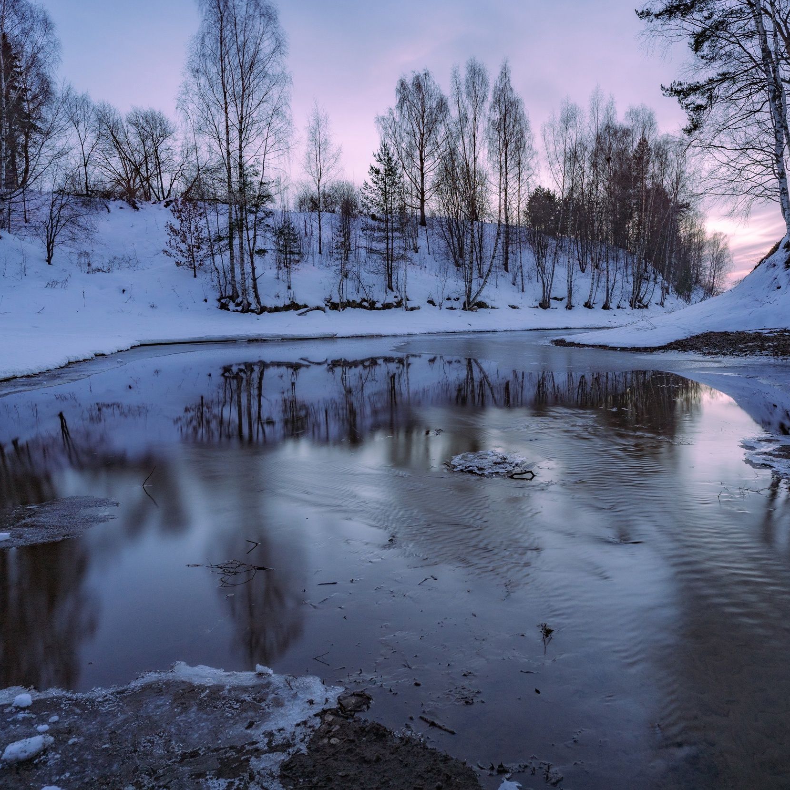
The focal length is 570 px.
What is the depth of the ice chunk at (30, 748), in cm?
201.2
